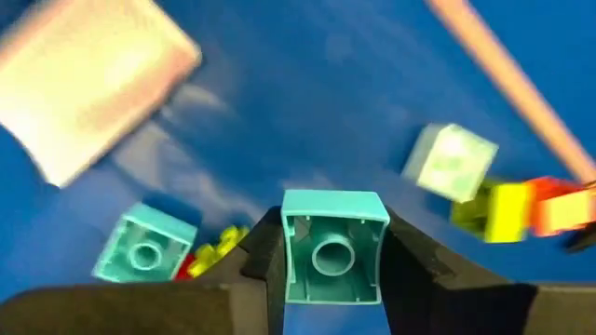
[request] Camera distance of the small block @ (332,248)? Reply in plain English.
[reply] Around 97 millimeters.
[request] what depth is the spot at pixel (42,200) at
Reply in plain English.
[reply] The depth is 150 millimeters.
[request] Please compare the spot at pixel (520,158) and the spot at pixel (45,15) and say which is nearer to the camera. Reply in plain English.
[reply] I'd say the spot at pixel (45,15).
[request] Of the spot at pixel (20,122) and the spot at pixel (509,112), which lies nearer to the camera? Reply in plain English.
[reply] It looks like the spot at pixel (20,122) is nearer.
